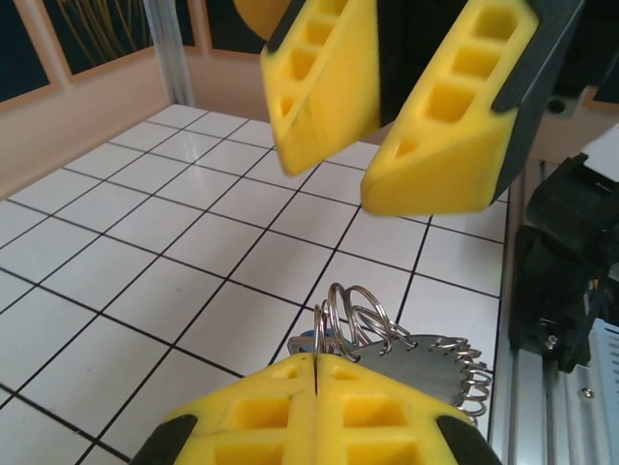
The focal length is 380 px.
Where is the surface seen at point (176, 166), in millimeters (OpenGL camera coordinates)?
(-223, 117, -650)

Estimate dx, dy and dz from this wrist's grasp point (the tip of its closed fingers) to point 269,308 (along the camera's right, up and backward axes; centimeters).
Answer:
(-4.4, -4.7, -32.8)

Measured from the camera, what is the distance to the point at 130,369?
0.37 m

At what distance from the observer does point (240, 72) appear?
80.9cm

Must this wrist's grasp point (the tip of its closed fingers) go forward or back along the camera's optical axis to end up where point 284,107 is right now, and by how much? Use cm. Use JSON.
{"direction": "forward", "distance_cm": 2.0}

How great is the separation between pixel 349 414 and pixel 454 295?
1.302ft

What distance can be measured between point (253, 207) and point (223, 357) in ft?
0.80

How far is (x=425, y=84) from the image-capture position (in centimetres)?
9.7

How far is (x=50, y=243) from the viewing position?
50.2 centimetres

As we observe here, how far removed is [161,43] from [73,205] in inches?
17.47

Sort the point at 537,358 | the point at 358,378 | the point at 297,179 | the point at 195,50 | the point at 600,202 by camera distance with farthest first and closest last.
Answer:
the point at 195,50 → the point at 297,179 → the point at 537,358 → the point at 600,202 → the point at 358,378

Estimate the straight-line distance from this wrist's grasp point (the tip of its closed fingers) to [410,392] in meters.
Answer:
0.03

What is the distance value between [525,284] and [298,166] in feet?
1.32

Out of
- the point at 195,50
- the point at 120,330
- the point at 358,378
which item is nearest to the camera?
the point at 358,378

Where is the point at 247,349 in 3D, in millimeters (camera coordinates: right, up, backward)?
(-61, -115, -383)

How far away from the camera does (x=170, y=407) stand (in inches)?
13.35

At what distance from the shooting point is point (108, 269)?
0.47 metres

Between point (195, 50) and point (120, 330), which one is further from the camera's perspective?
point (195, 50)

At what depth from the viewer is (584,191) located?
338mm

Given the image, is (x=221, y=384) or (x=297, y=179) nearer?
(x=221, y=384)

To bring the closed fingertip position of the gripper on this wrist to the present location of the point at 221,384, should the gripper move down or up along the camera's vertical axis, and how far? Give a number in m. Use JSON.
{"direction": "down", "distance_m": 0.105}

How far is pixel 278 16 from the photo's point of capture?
71.0cm

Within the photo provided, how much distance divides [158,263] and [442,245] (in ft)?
1.19

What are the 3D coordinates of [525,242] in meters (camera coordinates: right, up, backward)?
(0.277, -0.010, -0.483)

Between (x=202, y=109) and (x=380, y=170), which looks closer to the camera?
(x=380, y=170)

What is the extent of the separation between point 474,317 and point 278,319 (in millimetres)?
212

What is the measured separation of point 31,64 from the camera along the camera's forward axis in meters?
0.60
